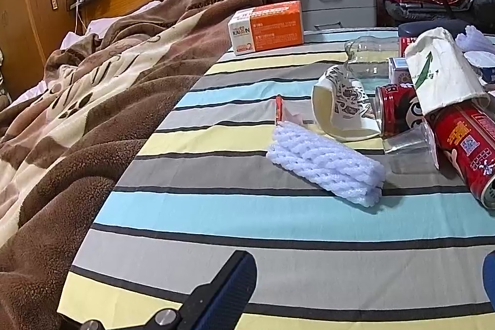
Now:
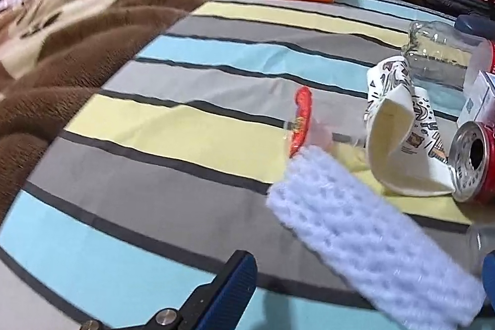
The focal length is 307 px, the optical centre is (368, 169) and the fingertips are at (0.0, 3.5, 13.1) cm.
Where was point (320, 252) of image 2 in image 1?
[293, 168]
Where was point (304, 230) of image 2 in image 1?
[285, 161]
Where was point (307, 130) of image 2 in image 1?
[282, 114]
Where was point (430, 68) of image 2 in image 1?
[368, 70]
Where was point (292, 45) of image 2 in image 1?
[277, 79]
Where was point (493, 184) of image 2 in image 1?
[390, 117]
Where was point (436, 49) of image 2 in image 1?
[367, 56]
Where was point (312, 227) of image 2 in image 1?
[289, 158]
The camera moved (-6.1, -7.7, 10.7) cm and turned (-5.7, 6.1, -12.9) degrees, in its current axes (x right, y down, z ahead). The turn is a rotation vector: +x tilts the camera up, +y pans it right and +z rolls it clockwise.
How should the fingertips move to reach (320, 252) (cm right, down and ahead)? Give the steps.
Same point in image 1: (293, 168)
Lens distortion: small
Without the rotation = (293, 168) rotated by (5.7, -6.1, 12.9) degrees = (263, 116)
Shift in y = 116 - 252 = -136 px
Pixels from centre = 116 - 169 = -53 px
Depth = (focal length * move down - pixels from centre * move ahead) / shift = (307 * (-7.7) - (-53) * 10.7) / (-136) = (-2363.9 - (-567.1)) / (-136) = -1796.8 / (-136) = 13.2 cm
Right of the camera = (x - centre x) * depth / focal length = (320 - 368) * 13.2 / 307 = -2.1 cm
Down from the camera = (y - centre y) * depth / focal length = (252 - 169) * 13.2 / 307 = 3.6 cm
Offset = (right, down, depth) - fingertips = (-2.1, 3.6, 13.2) - (0.0, 3.5, 13.1) = (-2.1, 0.1, 0.1) cm
Would closing now pinch that exact spot? maybe
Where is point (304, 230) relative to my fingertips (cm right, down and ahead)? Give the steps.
Same point in image 1: (285, 161)
Lens distortion: small
Without the rotation = (285, 161) rotated by (5.7, -6.1, 12.9) degrees = (256, 107)
Shift in y = 107 - 230 = -123 px
Pixels from centre = 107 - 169 = -62 px
Depth = (focal length * move down - pixels from centre * move ahead) / shift = (307 * (-7.7) - (-62) * 10.7) / (-123) = (-2363.9 - (-663.4)) / (-123) = -1700.5 / (-123) = 13.8 cm
Right of the camera = (x - centre x) * depth / focal length = (304 - 368) * 13.8 / 307 = -2.9 cm
Down from the camera = (y - centre y) * depth / focal length = (230 - 169) * 13.8 / 307 = 2.7 cm
Offset = (right, down, depth) - fingertips = (-2.9, 2.7, 13.8) - (0.0, 3.5, 13.1) = (-2.9, -0.8, 0.7) cm
Would closing now pinch that exact spot? maybe
